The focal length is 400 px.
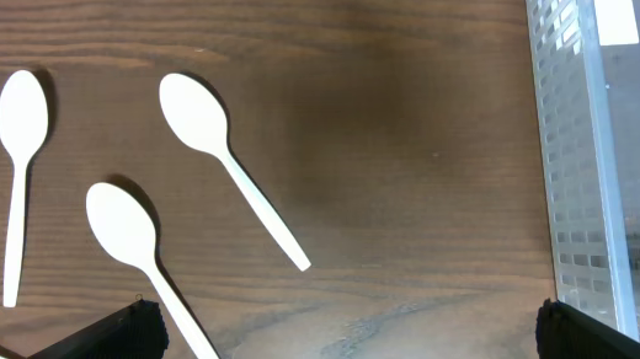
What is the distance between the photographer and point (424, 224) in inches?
10.91

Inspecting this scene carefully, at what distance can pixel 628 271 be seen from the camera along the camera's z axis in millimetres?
181

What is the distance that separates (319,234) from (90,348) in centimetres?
21.4

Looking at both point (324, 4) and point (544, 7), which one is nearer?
point (544, 7)

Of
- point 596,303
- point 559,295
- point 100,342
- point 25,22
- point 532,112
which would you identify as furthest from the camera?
point 25,22

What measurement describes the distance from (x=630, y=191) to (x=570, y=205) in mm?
74

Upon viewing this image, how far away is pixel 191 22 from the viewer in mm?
317

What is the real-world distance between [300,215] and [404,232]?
2.91 inches

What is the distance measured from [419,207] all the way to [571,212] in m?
0.095

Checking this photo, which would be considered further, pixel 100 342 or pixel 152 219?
pixel 152 219

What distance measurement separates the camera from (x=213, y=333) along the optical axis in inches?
11.00

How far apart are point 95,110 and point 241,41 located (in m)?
0.122

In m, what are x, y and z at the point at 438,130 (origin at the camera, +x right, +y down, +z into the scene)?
(0.087, -0.035, 0.286)

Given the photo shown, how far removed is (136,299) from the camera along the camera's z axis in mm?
288

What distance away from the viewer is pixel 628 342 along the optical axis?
66 mm

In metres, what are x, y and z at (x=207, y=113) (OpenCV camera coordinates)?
(-0.082, -0.048, 0.299)

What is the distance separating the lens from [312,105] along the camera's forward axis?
0.977 ft

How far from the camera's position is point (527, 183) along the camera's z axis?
0.901 feet

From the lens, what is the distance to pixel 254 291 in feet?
0.923

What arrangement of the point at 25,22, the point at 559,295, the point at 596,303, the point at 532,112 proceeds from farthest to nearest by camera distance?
the point at 25,22 → the point at 532,112 → the point at 559,295 → the point at 596,303

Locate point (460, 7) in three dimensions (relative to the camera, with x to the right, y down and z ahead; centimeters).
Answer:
(10.8, -13.1, 29.9)

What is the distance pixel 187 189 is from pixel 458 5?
246mm
